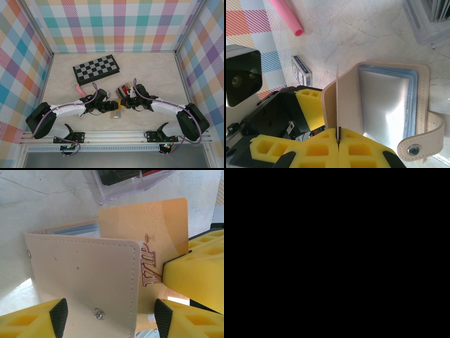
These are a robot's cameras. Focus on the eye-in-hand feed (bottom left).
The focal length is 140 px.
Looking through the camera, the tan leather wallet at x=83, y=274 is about 8.0 centimeters away.
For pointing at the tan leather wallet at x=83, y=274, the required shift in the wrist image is up.
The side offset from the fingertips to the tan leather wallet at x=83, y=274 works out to 1.6 centimeters to the left.
